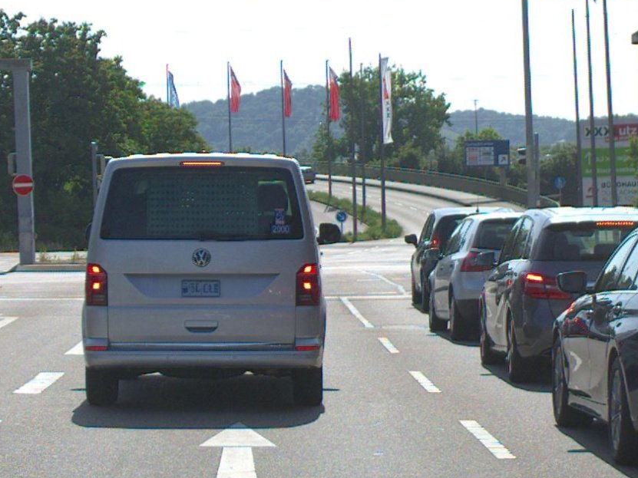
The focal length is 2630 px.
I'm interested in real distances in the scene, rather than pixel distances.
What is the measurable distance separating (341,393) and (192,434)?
167 inches

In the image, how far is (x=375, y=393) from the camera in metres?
21.9

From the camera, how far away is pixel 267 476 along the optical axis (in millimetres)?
14898

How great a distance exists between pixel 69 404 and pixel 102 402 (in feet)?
1.20

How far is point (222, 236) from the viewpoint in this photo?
19.5 meters

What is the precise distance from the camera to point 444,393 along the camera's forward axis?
21.8 metres

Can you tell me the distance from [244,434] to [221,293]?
2.11 metres

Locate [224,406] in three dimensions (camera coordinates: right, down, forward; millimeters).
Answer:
(-738, 1296, 20496)

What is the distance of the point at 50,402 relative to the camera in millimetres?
20754

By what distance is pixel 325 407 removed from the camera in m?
20.1

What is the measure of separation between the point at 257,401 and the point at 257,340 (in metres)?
1.49

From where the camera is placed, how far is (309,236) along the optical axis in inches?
772

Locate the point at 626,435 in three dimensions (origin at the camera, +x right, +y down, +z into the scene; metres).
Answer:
(1.85, 1.18, 15.87)

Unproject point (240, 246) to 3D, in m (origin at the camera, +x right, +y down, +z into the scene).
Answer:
(-0.58, 0.05, 19.53)

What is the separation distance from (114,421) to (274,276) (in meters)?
1.61

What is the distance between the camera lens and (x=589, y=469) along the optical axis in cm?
1538

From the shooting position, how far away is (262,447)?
55.3ft

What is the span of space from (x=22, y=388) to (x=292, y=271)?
3.81 m
